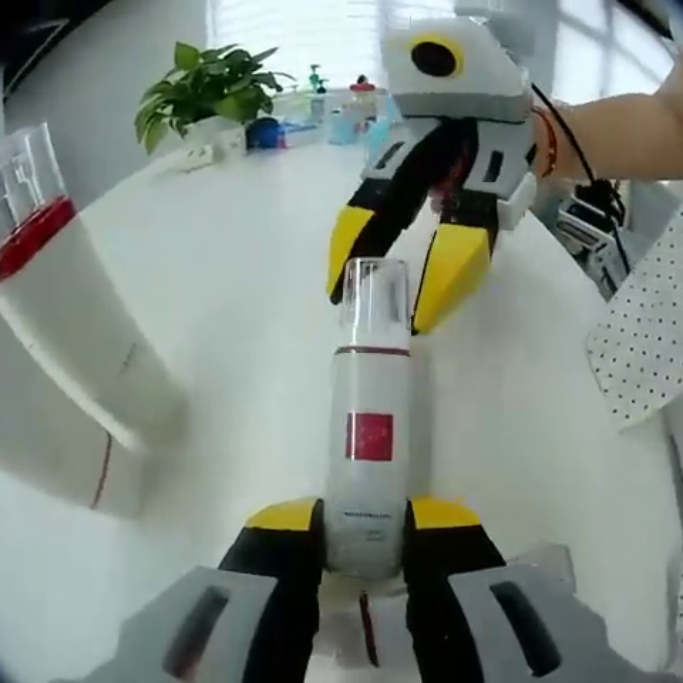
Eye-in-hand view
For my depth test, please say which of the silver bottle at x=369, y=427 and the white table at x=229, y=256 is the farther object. The white table is more distant.
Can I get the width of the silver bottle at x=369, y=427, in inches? 1.0 inches or so.
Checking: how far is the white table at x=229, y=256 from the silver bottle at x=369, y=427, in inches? Around 8.6 inches, point to point.
